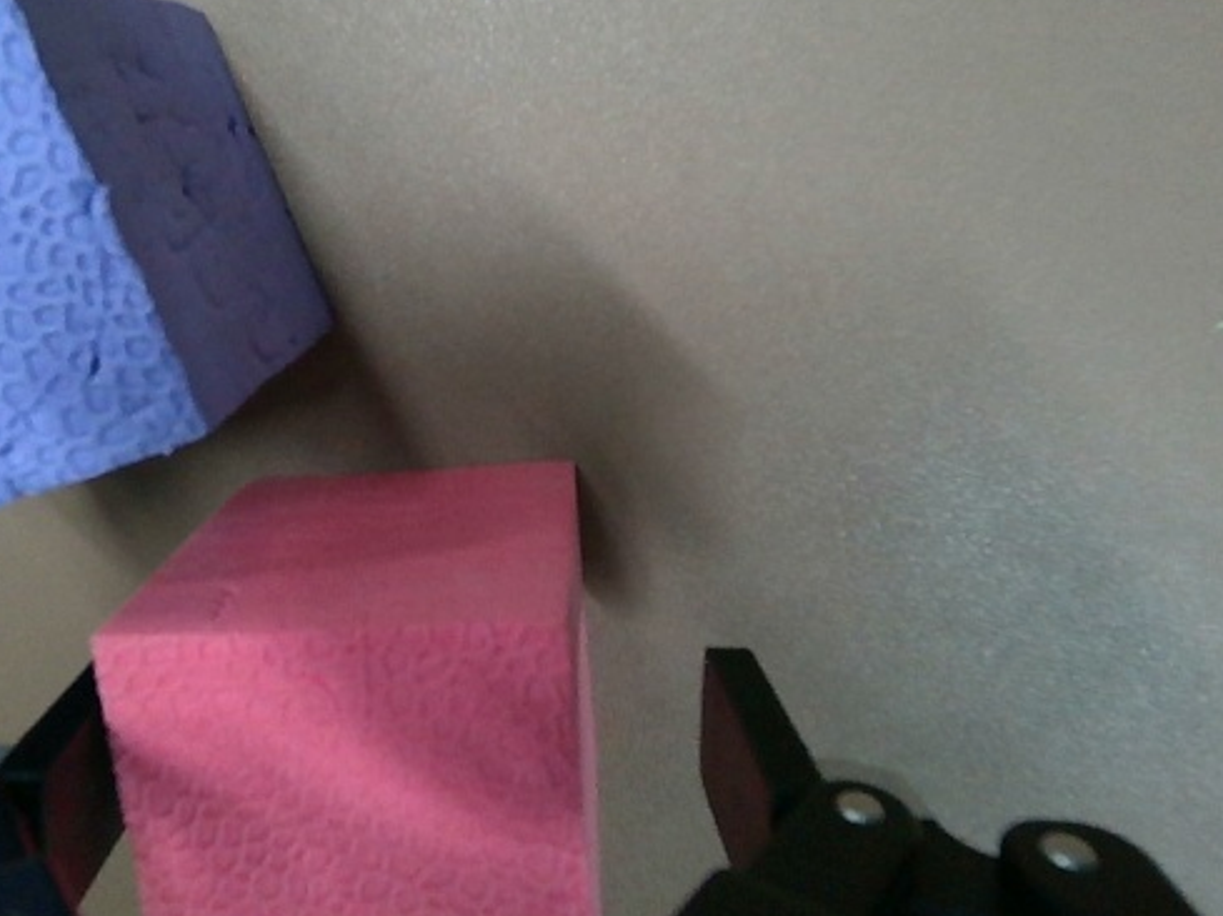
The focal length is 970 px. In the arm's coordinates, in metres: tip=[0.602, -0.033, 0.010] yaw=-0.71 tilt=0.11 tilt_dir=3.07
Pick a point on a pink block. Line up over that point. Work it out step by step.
Pink block: pixel (343, 684)
Going straight down, the gripper lands at: (432, 700)
Error right in the picture ≈ -0.002 m
Error up in the picture ≈ 0.027 m
Picture right, in the arm's axes = (cos(yaw), sin(yaw)) = (cos(-0.71), sin(-0.71)) = (0.758, -0.652)
Picture up, in the arm's axes = (-sin(yaw), cos(yaw)) = (0.652, 0.758)
Move = error right × picture right + error up × picture up = -0.002 × (0.758, -0.652) + 0.027 × (0.652, 0.758) = (0.016, 0.022) m
Goal = tip + move = (0.602, -0.033) + (0.016, 0.022) = (0.618, -0.011) m
Distance to move = √(0.016² + 0.022²) = 0.027 m
Lined up before moving (within 0.02 m)? 0.027 ≥ 0.02, so no
